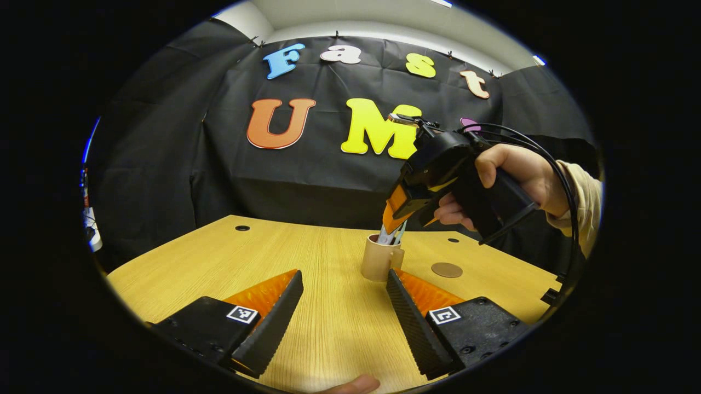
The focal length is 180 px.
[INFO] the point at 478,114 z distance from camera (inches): 26.7
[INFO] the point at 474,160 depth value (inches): 6.1
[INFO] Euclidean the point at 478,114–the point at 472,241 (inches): 31.6
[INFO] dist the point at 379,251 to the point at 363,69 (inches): 37.5
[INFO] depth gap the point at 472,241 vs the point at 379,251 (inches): 11.2
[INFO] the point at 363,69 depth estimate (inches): 26.1
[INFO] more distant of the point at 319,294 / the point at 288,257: point at 288,257
